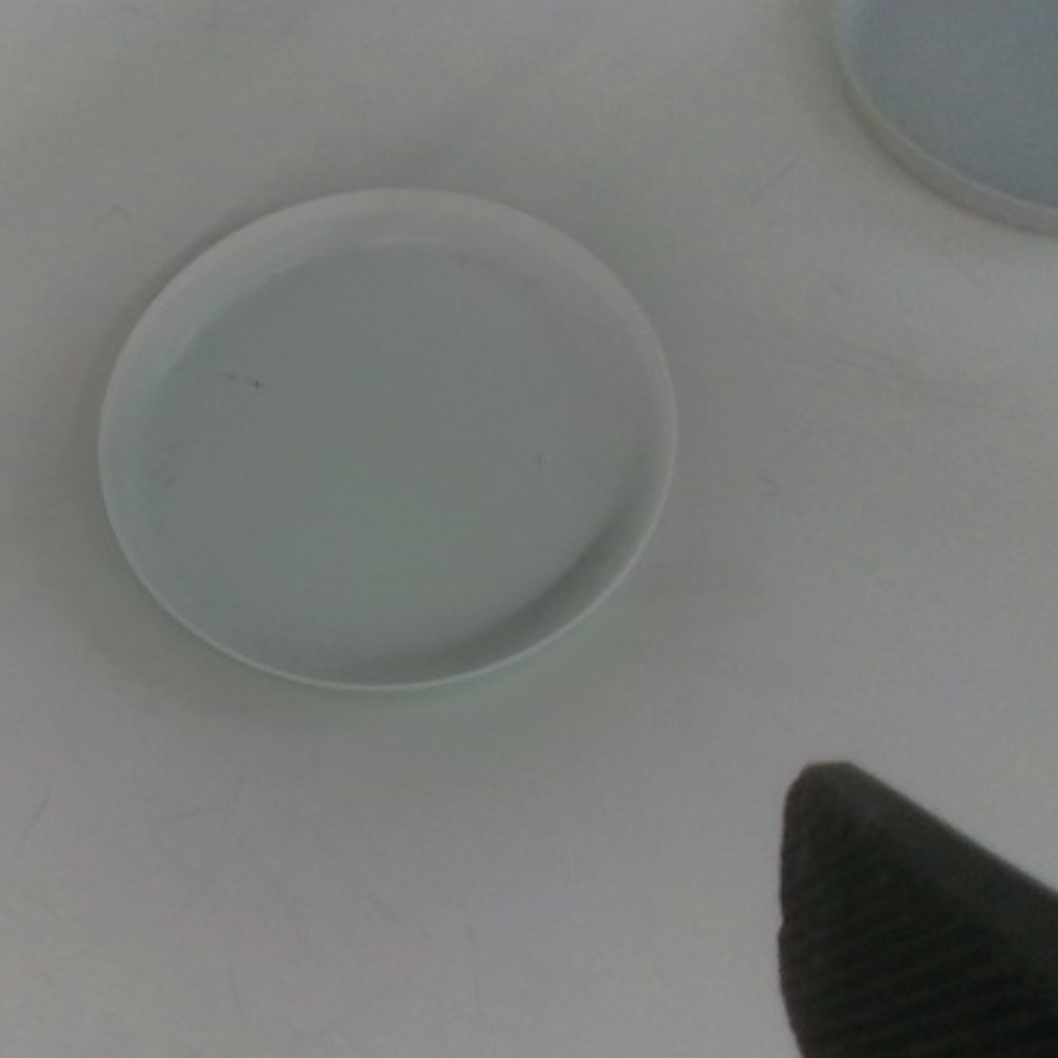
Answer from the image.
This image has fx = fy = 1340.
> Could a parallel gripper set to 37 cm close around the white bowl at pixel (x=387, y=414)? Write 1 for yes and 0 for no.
1
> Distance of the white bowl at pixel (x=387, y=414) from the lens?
~46.1 cm
